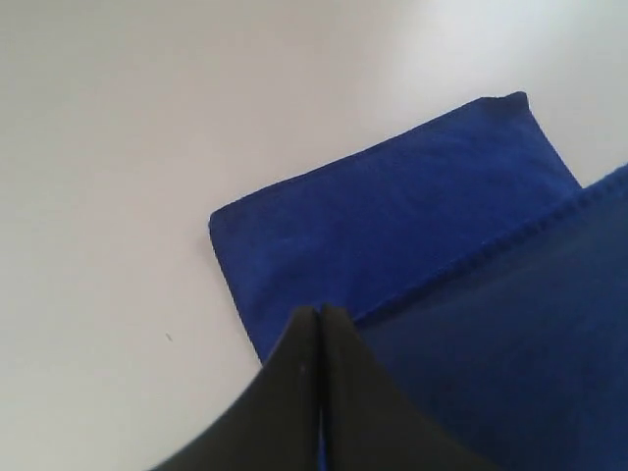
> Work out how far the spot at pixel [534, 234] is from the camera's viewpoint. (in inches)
around 14.6 inches
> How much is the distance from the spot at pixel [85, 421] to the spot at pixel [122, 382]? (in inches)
around 1.2 inches
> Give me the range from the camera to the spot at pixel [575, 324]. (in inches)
around 13.6 inches
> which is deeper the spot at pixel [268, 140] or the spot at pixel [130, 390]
the spot at pixel [268, 140]
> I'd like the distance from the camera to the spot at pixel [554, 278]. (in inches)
around 14.0 inches
